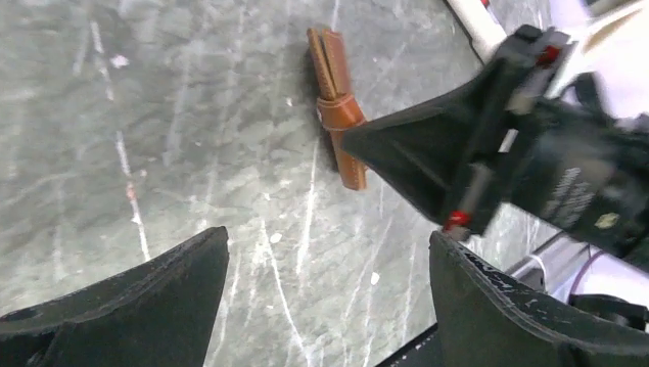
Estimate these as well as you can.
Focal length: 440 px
Query: Which lies at a shorter distance from the camera: pixel x=372, y=296 or pixel x=135, y=11?
Result: The nearer one is pixel x=135, y=11.
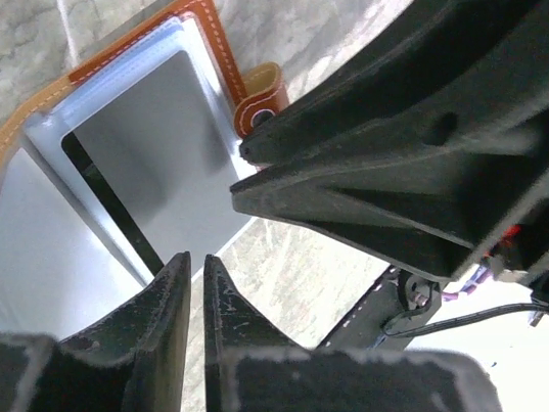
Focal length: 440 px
Query: Which lies at a shorter distance from the camera: pixel x=280, y=218 or pixel x=28, y=42?
Result: The nearer one is pixel x=28, y=42.
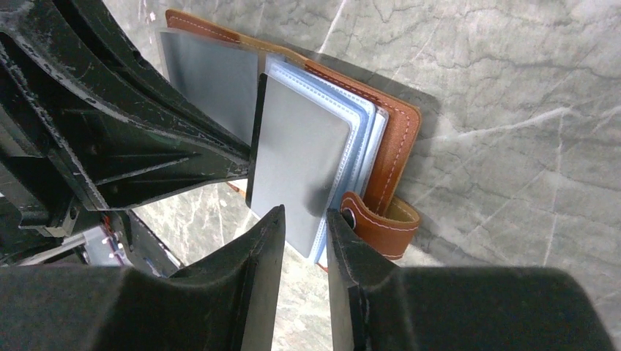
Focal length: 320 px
Query: Which lies at a shorter distance from the camera: pixel x=472, y=27 or pixel x=192, y=238?
Result: The nearer one is pixel x=472, y=27.
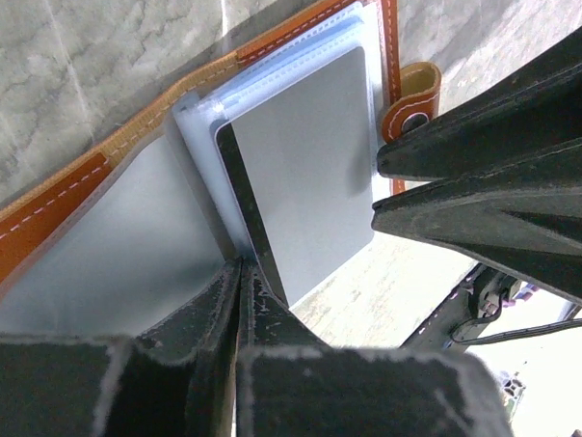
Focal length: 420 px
Query: Which lies at a shorter distance from the camera: pixel x=66, y=271 or pixel x=490, y=253?
Result: The nearer one is pixel x=66, y=271.
